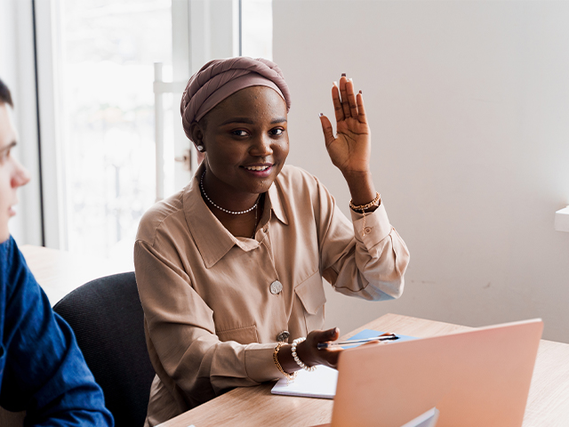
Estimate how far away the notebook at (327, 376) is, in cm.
105.5
